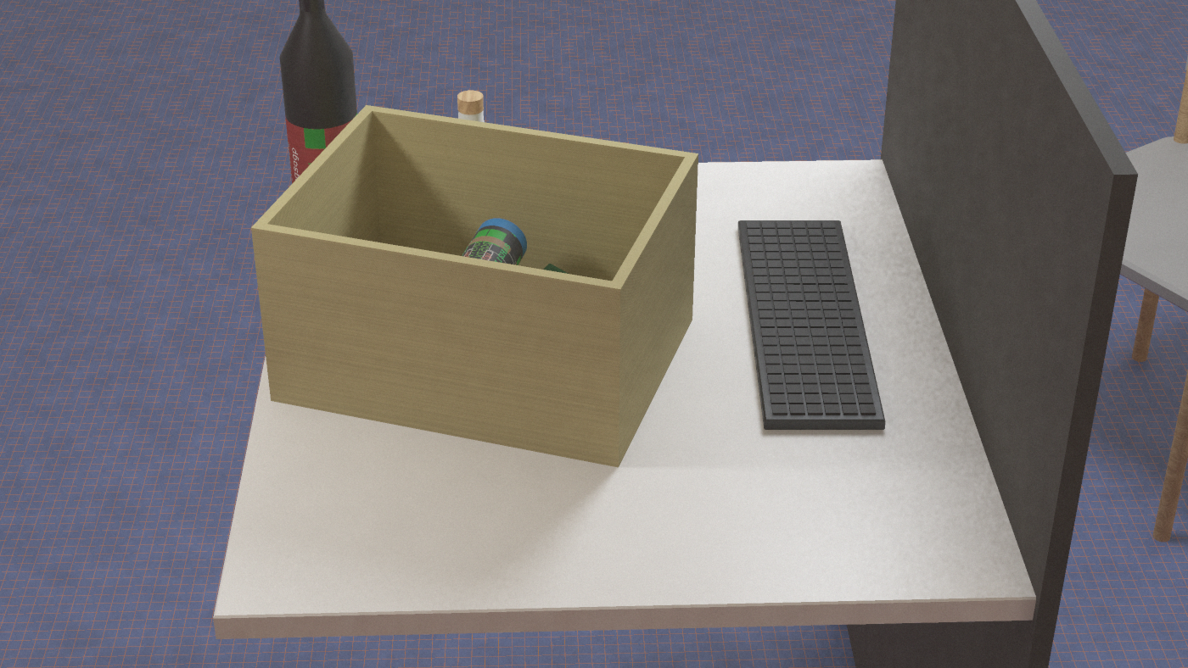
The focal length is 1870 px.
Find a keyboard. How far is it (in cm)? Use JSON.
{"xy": [807, 328], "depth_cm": 215.3}
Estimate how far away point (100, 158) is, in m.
4.19
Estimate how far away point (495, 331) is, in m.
1.91
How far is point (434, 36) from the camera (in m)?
4.75
